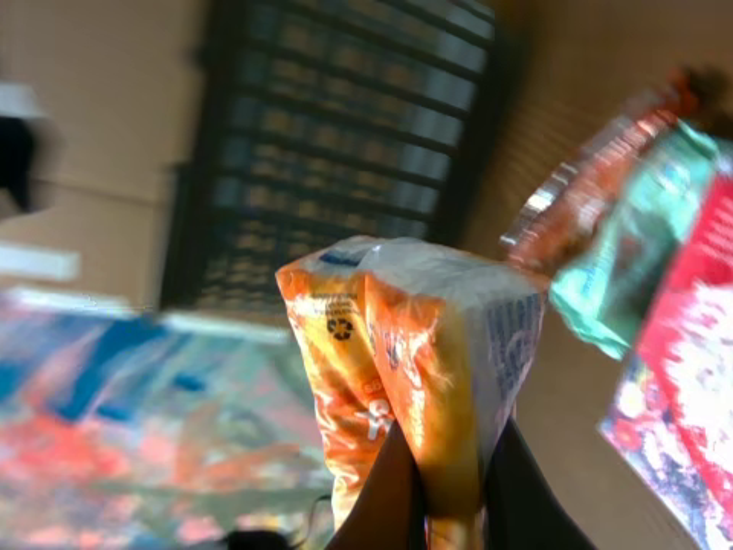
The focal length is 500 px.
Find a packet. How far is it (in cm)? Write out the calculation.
Location: (603, 289)
Opposite edges: (579, 336), (693, 130)
Span in pixels = sqrt((693 - 579)^2 + (336 - 130)^2) = 235 px
True span ≈ 11.7 cm
Distance = focal length * true span / span in pixels = 500 * 11.7 / 235 = 24.9 cm
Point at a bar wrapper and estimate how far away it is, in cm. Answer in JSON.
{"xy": [448, 306], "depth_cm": 6.6}
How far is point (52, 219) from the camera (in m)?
0.81
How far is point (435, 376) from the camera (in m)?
0.07
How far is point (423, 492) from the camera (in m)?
0.07
